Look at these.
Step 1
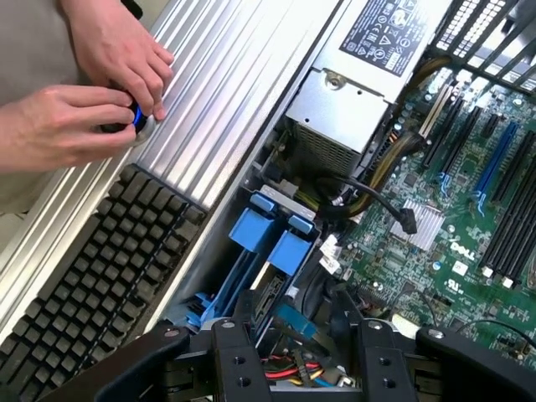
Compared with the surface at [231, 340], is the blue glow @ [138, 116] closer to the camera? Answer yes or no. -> no
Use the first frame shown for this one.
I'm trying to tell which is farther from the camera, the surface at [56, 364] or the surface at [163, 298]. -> The more distant is the surface at [56, 364].
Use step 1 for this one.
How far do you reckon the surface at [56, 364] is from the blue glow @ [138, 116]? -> About 30.0 cm.
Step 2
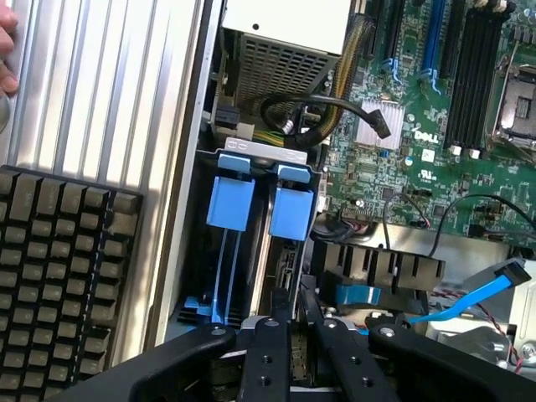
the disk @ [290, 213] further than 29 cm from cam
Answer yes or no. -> no
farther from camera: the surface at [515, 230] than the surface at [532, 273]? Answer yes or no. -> yes
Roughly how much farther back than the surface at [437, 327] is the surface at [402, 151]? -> 7.0 cm more distance.
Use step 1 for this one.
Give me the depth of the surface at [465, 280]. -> Around 33.9 cm.
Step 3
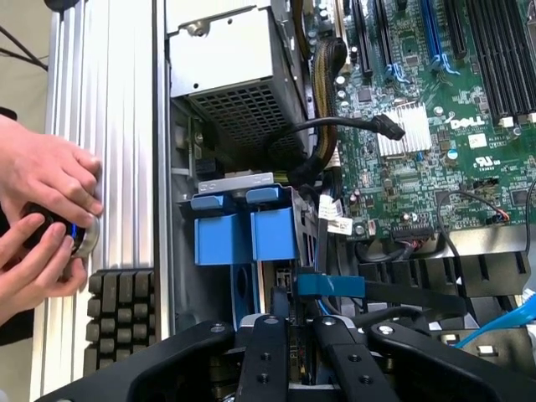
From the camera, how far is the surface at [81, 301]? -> I'd estimate 37.3 cm.
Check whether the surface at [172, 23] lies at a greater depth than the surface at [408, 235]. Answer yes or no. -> no
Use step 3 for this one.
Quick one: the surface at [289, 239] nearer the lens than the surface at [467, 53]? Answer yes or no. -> yes
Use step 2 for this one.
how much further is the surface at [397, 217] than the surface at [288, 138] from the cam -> It's 8.4 cm deeper.
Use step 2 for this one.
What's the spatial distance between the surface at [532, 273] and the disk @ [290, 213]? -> Estimated: 21.8 cm.
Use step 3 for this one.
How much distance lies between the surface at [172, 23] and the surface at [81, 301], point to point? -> Estimated: 32.2 cm.
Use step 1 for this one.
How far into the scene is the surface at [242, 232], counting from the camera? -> Its depth is about 23.8 cm.
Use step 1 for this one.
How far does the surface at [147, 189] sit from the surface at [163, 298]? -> Around 19.4 cm, point to point.
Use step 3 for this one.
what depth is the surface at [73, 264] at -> It's 37.2 cm away.
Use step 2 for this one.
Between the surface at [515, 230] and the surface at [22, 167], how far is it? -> approx 49.2 cm
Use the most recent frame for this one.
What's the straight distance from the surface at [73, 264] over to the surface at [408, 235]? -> About 35.5 cm apart.
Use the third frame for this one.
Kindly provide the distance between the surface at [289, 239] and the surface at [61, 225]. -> It's about 28.4 cm.
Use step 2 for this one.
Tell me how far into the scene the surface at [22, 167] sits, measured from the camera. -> 30.3 cm from the camera.
